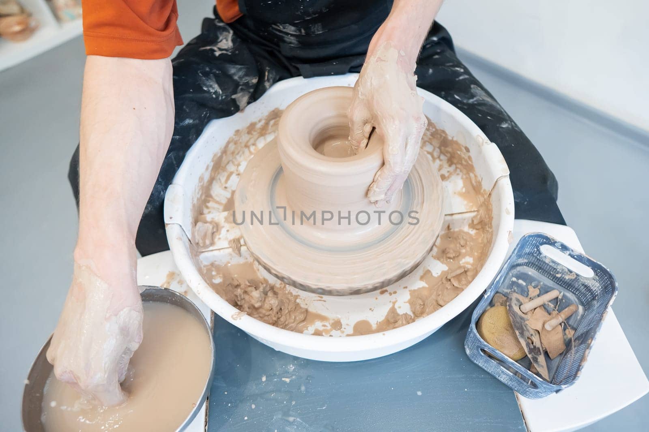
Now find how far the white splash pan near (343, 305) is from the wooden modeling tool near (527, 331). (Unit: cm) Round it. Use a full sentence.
Going straight from the wooden modeling tool near (527, 331) to the white splash pan near (343, 305) covers 27 cm.
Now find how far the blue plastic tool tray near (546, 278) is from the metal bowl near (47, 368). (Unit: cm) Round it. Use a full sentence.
Going straight from the metal bowl near (47, 368) to the blue plastic tool tray near (546, 278) covers 73 cm.
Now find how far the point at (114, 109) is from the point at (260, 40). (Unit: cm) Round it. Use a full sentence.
Going straight from the point at (260, 40) to the point at (114, 109) covers 38 cm.
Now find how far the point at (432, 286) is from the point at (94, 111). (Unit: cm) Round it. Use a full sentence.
Going straight from the point at (94, 111) to the point at (432, 286) covers 56 cm.
